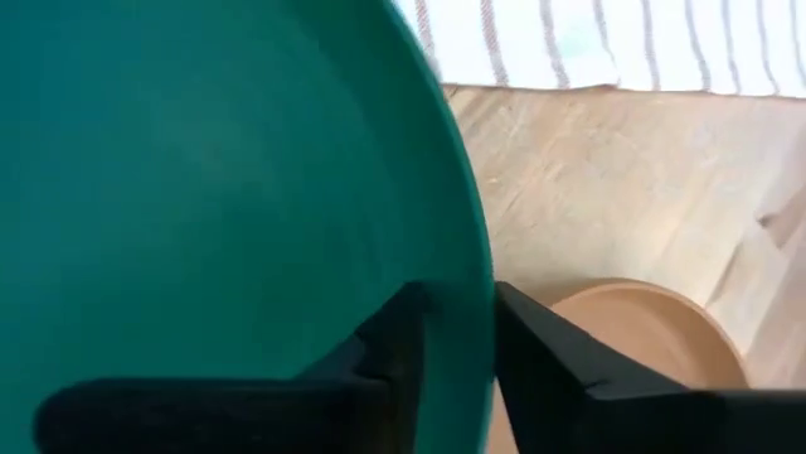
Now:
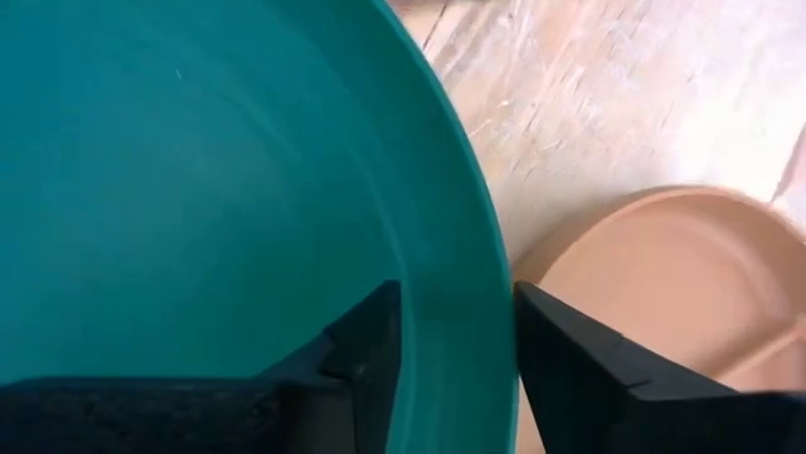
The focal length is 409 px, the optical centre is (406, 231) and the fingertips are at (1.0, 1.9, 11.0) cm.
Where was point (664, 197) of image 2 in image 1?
[620, 287]
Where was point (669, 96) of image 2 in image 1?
[632, 200]
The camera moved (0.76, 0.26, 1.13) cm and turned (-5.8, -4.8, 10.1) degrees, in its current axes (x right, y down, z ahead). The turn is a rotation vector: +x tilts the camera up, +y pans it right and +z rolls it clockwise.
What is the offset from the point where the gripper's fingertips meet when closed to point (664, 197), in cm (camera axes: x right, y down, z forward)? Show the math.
Same point in image 1: (620, 287)
Lens distortion: small
Corrected for the turn = (620, 287) rotated by (5.8, 4.8, -10.1) degrees = (668, 204)
Shift in y = 204 - 197 = 7 px, too small to triangulate
Depth ≈ 15.2 cm
Right of the camera = (x - centre x) · depth / focal length = (664 - 406) · 15.2 / 409 = 9.6 cm
Down from the camera = (y - centre y) · depth / focal length = (197 - 231) · 15.2 / 409 = -1.3 cm
Offset = (right, down, depth) - fingertips = (9.6, -1.3, 15.2) - (1.0, 1.9, 11.0) = (8.6, -3.2, 4.2) cm
Is that point where the fingertips would close? no
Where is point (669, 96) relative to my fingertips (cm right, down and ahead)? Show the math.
Same point in image 1: (632, 200)
Lens distortion: small
Corrected for the turn = (632, 200) rotated by (5.8, 4.8, -10.1) degrees = (670, 110)
Shift in y = 110 - 96 = 14 px
Pixels from centre = 110 - 231 = -121 px
Depth = (focal length · move down - pixels from centre · move ahead) / shift = (409 · 0.26 - (-121) · 1.13) / 14 = (106.34 - (-136.73)) / 14 = 243.07 / 14 = 17.4 cm
Right of the camera = (x - centre x) · depth / focal length = (669 - 406) · 17.4 / 409 = 11.2 cm
Down from the camera = (y - centre y) · depth / focal length = (96 - 231) · 17.4 / 409 = -5.7 cm
Offset = (right, down, depth) - fingertips = (11.2, -5.7, 17.4) - (1.0, 1.9, 11.0) = (10.2, -7.6, 6.4) cm
Is that point where the fingertips would close? no
